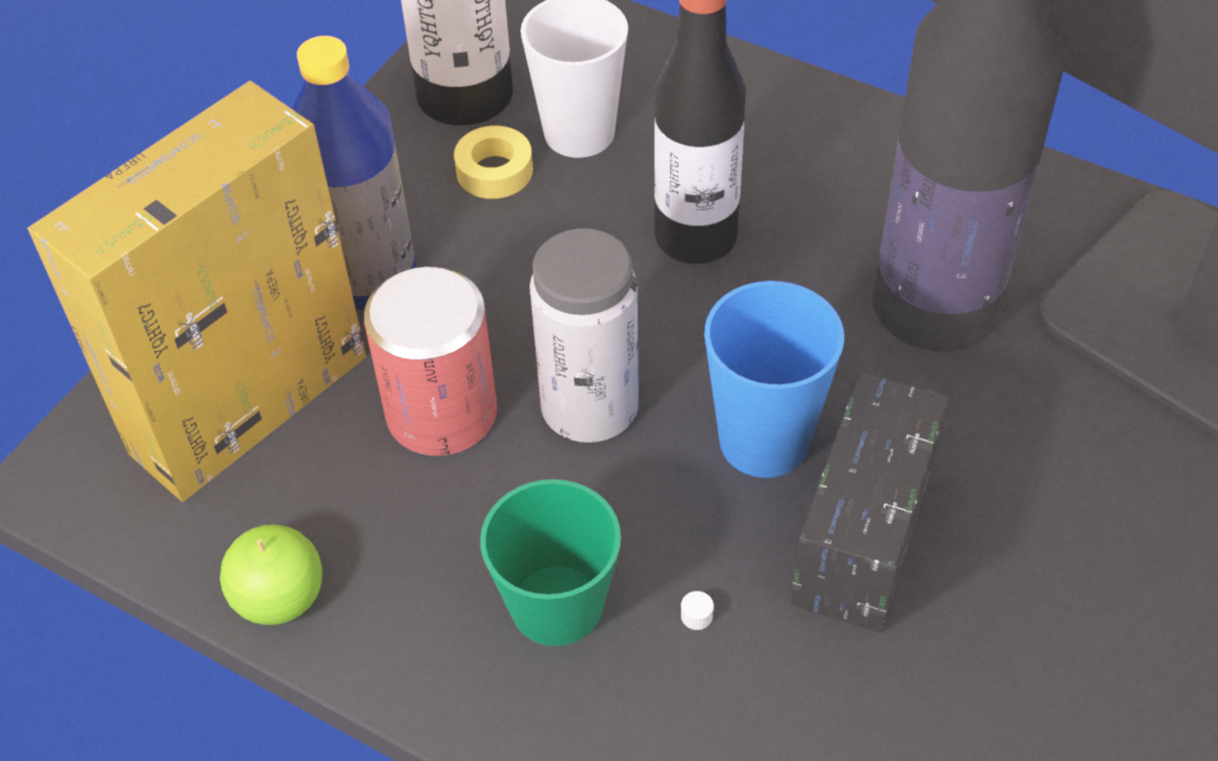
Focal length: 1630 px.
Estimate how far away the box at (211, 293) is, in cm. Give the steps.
Physical size ≈ 17.4 cm
Endpoints: (92, 373), (333, 213)
Size in the image = √((333 - 92)² + (373 - 213)²) = 289 px
Depth = focal length × physical size / size in the image = 1630 × 17.4 / 289 = 98.1 cm
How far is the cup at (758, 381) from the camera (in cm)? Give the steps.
Physical size ≈ 12.4 cm
Endpoints: (731, 463), (791, 283)
Size in the image = √((791 - 731)² + (463 - 283)²) = 190 px
Depth = focal length × physical size / size in the image = 1630 × 12.4 / 190 = 106.4 cm
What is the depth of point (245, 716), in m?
1.925
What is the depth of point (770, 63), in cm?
129.0
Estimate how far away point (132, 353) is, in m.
0.931
